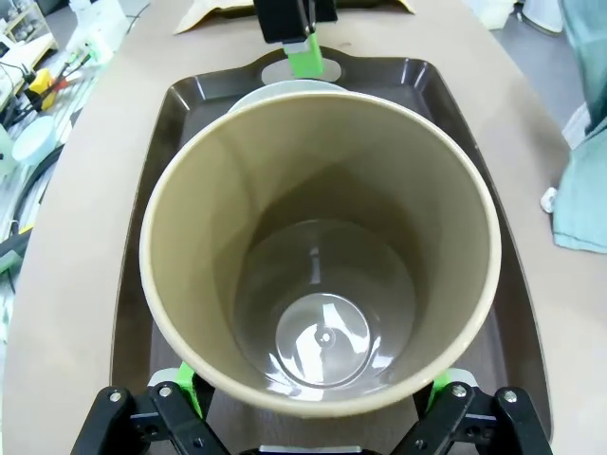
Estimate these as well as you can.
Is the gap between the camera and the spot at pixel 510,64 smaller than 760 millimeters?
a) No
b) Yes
b)
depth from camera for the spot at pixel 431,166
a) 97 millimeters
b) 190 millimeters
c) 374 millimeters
a)
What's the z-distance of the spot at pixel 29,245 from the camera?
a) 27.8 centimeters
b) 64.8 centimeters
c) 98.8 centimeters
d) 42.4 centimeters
a)
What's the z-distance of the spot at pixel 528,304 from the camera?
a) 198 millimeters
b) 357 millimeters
a)
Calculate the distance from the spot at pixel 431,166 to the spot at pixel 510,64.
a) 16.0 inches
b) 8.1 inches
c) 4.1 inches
a)
